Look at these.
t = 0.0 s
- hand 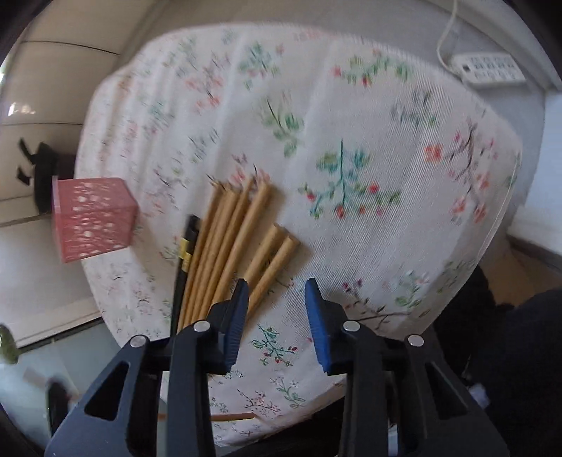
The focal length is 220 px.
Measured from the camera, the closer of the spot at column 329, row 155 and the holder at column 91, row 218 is the spot at column 329, row 155.
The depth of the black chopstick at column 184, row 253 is 17 centimetres.
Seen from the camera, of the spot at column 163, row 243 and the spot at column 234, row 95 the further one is the spot at column 163, row 243.
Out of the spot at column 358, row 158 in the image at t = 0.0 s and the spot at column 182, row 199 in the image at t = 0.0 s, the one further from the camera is the spot at column 182, row 199 in the image at t = 0.0 s.
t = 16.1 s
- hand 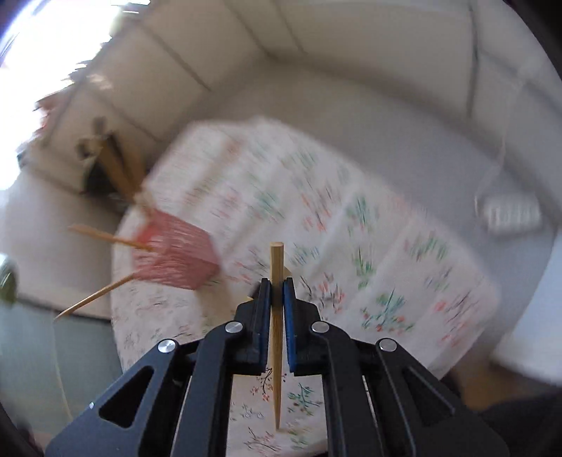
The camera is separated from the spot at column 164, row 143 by 106 centimetres.
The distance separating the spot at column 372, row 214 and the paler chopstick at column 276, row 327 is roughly 17 centimetres.
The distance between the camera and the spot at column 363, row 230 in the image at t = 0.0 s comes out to 11 centimetres.
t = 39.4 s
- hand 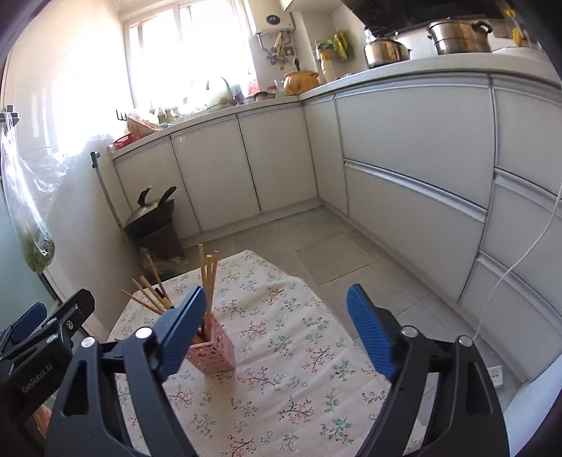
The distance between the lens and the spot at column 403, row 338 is 7 centimetres.
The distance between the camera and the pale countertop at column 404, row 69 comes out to 39 centimetres.
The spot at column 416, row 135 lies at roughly 49 centimetres from the camera.
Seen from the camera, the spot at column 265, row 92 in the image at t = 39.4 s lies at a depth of 119 centimetres.
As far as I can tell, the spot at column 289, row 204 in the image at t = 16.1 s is 28 centimetres from the camera.
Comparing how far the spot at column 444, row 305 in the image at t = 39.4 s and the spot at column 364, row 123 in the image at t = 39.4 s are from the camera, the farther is the spot at column 364, row 123 in the image at t = 39.4 s.
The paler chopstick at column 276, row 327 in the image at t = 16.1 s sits 12 centimetres from the camera.
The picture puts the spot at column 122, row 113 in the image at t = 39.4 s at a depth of 113 centimetres.
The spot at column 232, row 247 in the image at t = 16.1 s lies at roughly 30 centimetres from the camera.
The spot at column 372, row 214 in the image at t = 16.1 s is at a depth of 22 centimetres.
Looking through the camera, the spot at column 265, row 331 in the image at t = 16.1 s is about 8 centimetres away.
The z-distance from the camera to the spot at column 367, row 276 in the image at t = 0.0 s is 12 centimetres.
